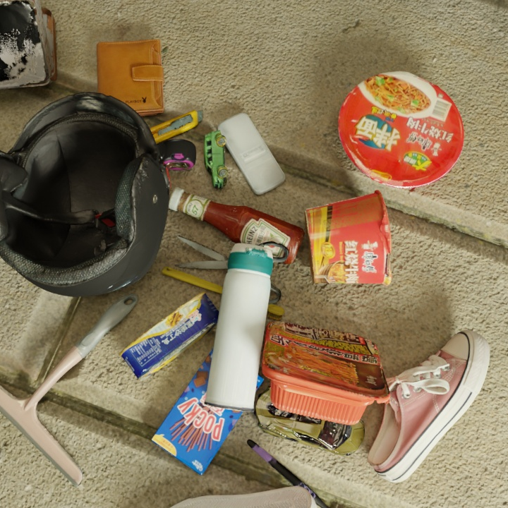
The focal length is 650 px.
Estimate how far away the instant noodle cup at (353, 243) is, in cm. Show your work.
Opposite edges: (376, 190), (376, 284)
Real size across the line of sight ≈ 13.4 cm
Size in pixels = 284 - 190 = 94 px
Depth = focal length × real size / size in pixels = 650 × 13.4 / 94 = 92.7 cm
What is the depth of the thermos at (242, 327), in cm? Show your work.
Opposite edges: (254, 244), (228, 408)
Real size across the line of sight ≈ 22.6 cm
Size in pixels = √((254 - 228)² + (408 - 244)²) = 166 px
Depth = focal length × real size / size in pixels = 650 × 22.6 / 166 = 88.5 cm
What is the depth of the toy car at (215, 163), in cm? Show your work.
Opposite edges: (214, 130), (218, 189)
Real size across the line of sight ≈ 9.1 cm
Size in pixels = √((218 - 214)² + (189 - 130)²) = 59 px
Depth = focal length × real size / size in pixels = 650 × 9.1 / 59 = 100.3 cm
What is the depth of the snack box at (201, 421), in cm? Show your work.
Opposite edges: (210, 354), (153, 441)
Real size across the line of sight ≈ 14.6 cm
Size in pixels = √((210 - 153)² + (441 - 354)²) = 104 px
Depth = focal length × real size / size in pixels = 650 × 14.6 / 104 = 91.2 cm
